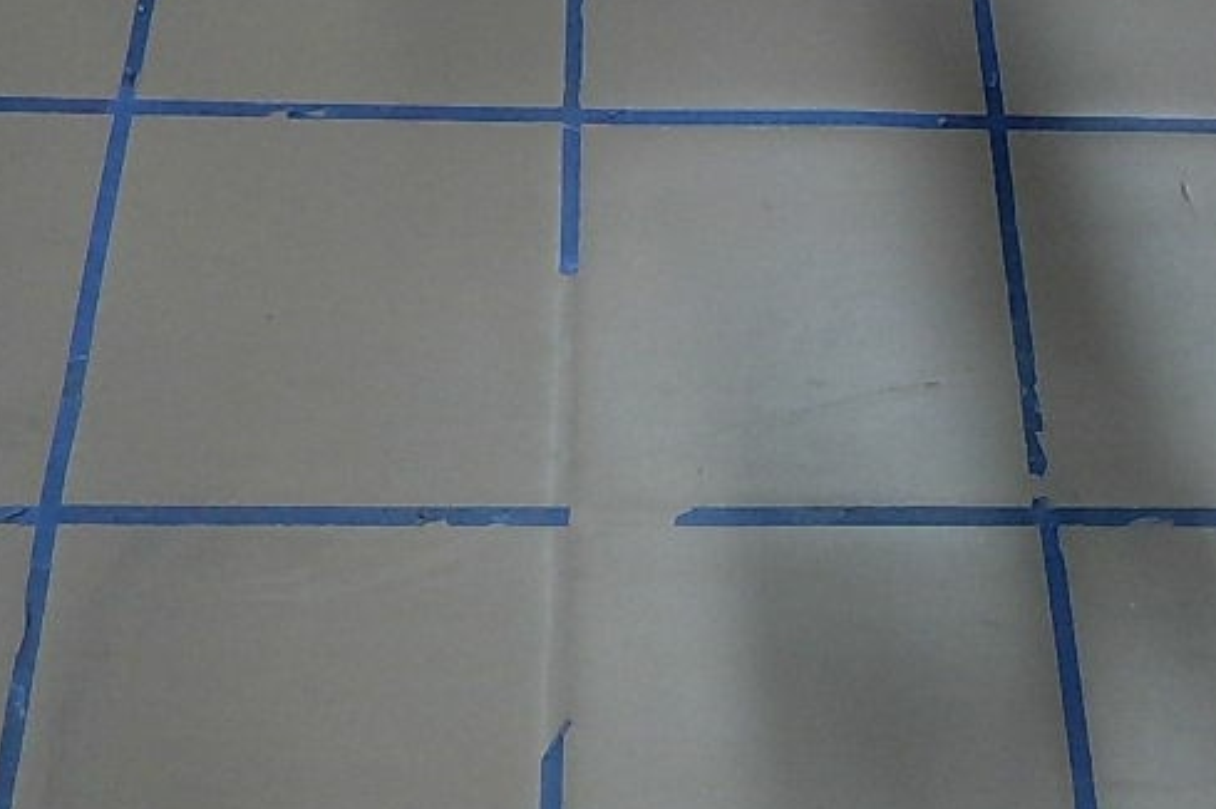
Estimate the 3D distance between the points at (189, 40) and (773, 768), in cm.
51.9
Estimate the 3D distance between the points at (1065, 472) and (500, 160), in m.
0.346
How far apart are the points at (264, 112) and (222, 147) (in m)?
0.031
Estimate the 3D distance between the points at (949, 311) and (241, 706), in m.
0.406
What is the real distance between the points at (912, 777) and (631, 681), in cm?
13.7
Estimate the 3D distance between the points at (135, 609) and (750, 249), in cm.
36.1
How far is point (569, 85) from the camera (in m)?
0.984
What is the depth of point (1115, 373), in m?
0.907
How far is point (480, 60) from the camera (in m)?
0.989
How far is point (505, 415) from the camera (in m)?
0.877
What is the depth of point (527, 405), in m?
0.878
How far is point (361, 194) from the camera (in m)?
0.941
